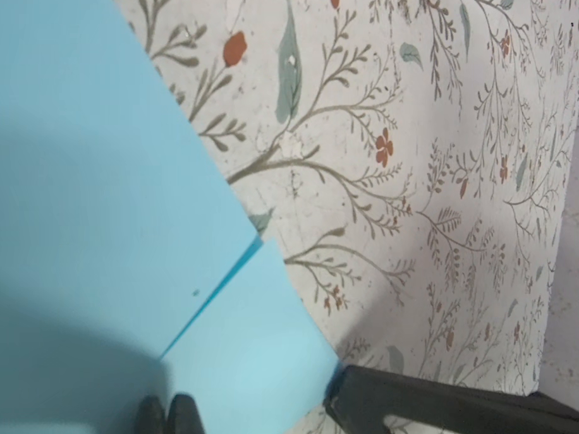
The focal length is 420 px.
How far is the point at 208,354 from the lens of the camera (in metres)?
0.109

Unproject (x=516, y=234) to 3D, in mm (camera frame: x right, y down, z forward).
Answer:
(161, 9, 385)

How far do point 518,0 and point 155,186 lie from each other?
0.298 metres

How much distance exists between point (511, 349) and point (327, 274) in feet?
1.062

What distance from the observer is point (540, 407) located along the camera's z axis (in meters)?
0.177

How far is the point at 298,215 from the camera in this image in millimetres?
136

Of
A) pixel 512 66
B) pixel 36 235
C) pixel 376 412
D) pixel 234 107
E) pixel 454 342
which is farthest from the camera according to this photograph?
pixel 512 66

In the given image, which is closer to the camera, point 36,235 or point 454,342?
point 36,235

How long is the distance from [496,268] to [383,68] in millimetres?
223

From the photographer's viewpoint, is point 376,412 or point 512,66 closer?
point 376,412

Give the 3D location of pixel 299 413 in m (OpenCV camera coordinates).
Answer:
(0.001, 0.060, 0.153)

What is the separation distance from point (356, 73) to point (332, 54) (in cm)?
1.7

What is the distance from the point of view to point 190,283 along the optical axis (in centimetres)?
10.0

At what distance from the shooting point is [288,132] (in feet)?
0.412

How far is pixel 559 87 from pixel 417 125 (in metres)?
0.311

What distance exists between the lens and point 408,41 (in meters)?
0.183

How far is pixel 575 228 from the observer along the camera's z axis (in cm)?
59.3

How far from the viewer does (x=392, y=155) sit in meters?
0.185

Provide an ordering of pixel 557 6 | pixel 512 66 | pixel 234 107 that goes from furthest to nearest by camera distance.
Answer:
pixel 557 6 → pixel 512 66 → pixel 234 107

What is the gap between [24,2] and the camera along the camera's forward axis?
2.32 inches

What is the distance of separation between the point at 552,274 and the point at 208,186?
1.738 feet

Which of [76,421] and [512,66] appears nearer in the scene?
[76,421]

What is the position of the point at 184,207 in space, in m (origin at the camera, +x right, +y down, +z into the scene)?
(-0.025, -0.002, 0.095)
